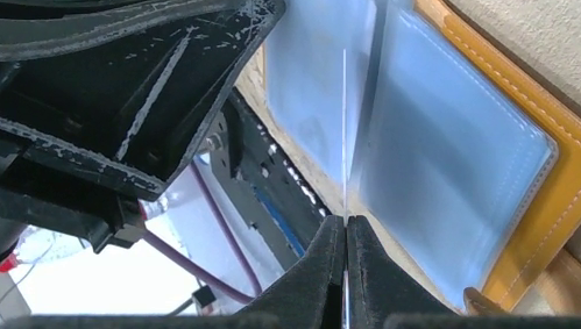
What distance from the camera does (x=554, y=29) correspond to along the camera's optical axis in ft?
0.358

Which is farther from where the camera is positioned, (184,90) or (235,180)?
(235,180)

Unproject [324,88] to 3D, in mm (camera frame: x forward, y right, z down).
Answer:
(188, 13, -28)

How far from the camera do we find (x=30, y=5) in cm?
16.5

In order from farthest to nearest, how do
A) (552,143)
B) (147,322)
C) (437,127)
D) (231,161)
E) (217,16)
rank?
1. (231,161)
2. (217,16)
3. (437,127)
4. (552,143)
5. (147,322)

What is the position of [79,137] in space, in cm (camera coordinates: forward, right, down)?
(17.2, -6.7, -0.9)

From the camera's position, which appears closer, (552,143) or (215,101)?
(552,143)

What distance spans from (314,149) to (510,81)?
109mm

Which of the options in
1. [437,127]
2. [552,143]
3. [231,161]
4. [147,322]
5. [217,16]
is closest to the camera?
[147,322]

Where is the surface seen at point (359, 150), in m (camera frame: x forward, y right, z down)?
(0.187, 0.026, -0.005)

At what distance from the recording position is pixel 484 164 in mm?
130

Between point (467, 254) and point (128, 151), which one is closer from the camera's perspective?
point (467, 254)

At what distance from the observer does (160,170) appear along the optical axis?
19.1 centimetres

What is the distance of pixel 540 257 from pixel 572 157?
1.36 inches

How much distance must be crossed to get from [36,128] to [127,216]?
0.040 m

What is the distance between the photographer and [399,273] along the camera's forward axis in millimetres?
96

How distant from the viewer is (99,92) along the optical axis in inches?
6.82

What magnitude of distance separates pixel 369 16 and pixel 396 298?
9.3cm

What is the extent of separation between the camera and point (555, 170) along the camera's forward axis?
0.113m

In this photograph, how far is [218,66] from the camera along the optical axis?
18.7 centimetres

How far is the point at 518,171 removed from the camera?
0.120 m

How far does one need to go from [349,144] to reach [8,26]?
11.2 centimetres
